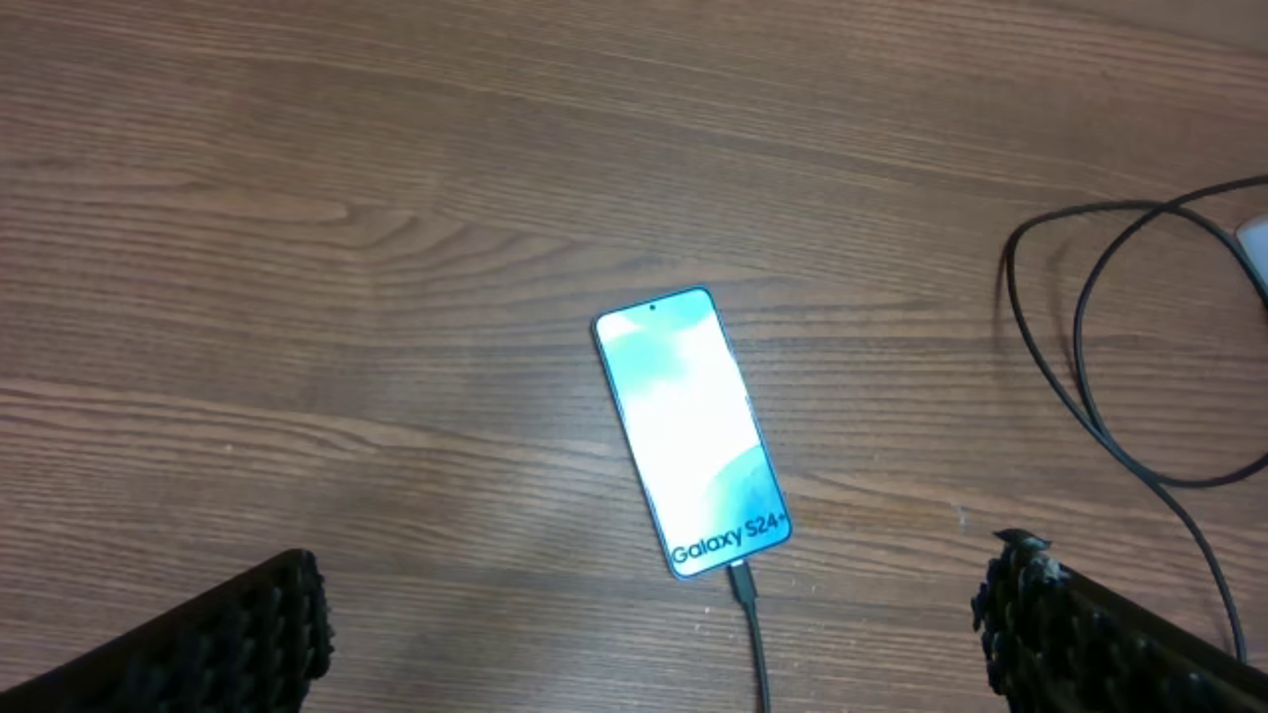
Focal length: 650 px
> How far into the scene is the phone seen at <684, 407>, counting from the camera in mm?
375 mm or so.
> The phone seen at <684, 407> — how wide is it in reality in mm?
74 mm, roughly.
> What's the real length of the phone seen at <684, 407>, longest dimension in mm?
157 mm end to end.
